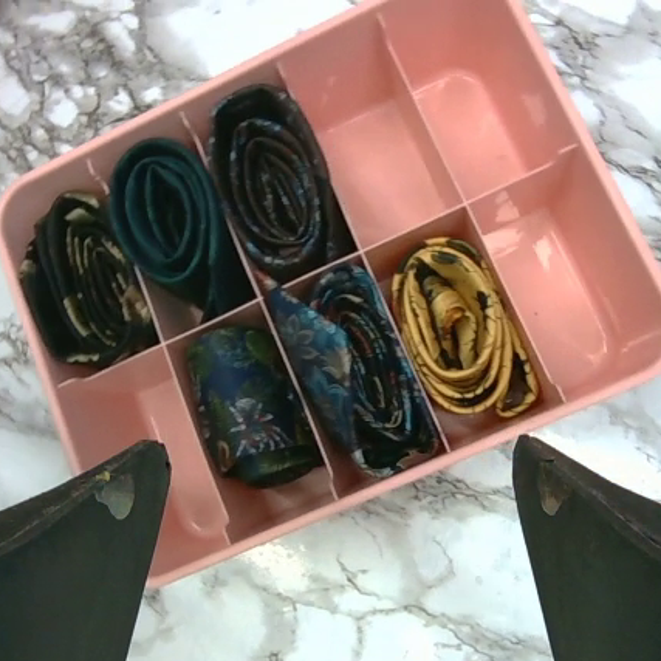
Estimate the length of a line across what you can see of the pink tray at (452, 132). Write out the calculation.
Physical span ≈ 30.2 cm
Opposite edges: (45, 388), (596, 153)
Span in pixels = √((596 - 45)² + (388 - 153)²) = 599 px
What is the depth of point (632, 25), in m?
0.381
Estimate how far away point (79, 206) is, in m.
0.354
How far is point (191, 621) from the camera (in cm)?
38.1
